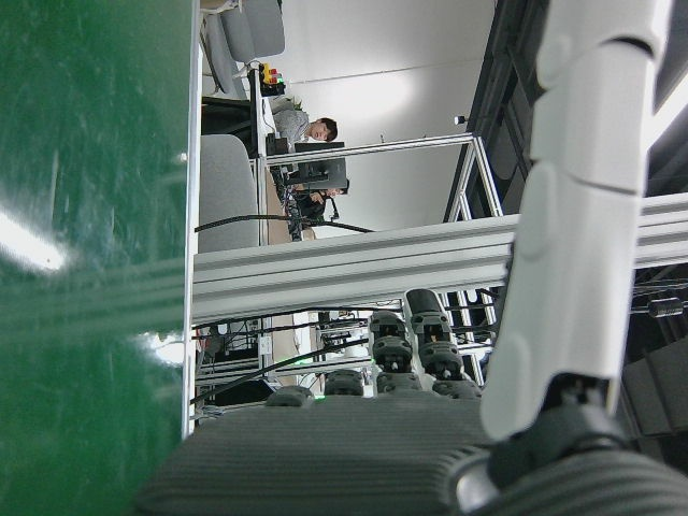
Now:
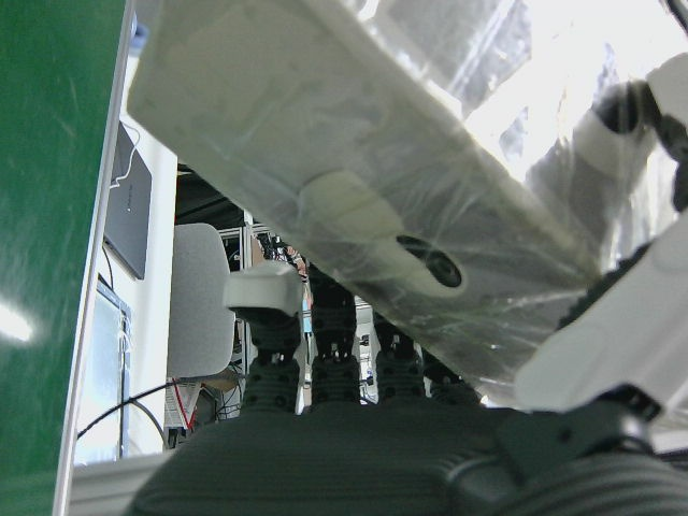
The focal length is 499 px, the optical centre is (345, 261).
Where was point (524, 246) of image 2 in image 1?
out of view
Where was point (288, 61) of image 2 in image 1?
out of view
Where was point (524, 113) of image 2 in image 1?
out of view
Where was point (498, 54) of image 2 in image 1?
out of view
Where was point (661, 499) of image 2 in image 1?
on the gripper
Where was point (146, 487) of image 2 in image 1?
on the gripper
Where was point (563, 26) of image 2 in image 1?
out of view
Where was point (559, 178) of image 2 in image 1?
out of view
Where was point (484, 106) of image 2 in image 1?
out of view
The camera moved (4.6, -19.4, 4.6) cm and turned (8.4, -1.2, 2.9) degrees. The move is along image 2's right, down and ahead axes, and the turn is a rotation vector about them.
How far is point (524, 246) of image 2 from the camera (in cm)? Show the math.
Match in image 1: out of view, so can't triangulate
Depth ≈ 15.3 cm
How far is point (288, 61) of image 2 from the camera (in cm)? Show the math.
Match in image 1: out of view, so can't triangulate
Depth ≈ 13.7 cm
